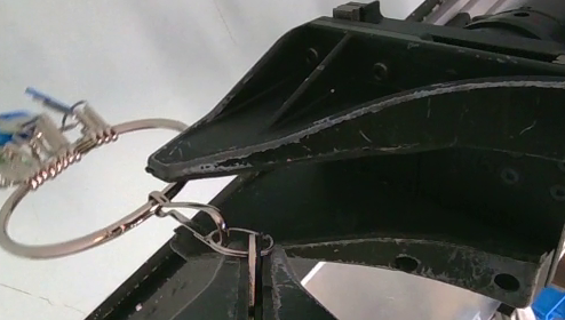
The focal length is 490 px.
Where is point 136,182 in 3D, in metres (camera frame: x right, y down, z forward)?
(-0.116, 0.018, 0.387)

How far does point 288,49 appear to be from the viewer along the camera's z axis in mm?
182

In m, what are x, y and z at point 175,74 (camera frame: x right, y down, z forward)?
(-0.085, -0.067, 0.389)

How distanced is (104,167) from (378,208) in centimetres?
25.7

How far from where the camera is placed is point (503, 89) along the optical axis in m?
0.132

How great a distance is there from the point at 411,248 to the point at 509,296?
3.5 centimetres

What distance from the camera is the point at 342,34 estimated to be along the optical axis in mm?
170

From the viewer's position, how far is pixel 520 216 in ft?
0.522

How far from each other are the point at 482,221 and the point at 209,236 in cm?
9.2

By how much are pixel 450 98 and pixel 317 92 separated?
0.045m

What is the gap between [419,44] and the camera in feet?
0.510

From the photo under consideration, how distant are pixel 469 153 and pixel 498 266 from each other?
3.7 centimetres

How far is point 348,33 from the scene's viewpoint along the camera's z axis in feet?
0.552

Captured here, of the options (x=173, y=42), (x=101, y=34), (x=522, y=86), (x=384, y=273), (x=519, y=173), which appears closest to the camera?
(x=522, y=86)

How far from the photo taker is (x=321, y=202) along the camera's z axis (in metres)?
0.178

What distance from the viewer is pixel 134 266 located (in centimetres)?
40.0

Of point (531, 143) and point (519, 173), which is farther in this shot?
point (519, 173)

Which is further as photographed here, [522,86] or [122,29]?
[122,29]

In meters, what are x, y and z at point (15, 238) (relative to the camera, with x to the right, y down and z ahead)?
(-0.190, 0.056, 0.338)

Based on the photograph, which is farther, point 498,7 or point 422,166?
point 498,7

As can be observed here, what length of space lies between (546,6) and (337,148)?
13.5 centimetres

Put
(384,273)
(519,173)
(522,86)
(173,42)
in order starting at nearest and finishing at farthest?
1. (522,86)
2. (519,173)
3. (173,42)
4. (384,273)

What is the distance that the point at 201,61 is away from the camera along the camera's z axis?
15.77 inches
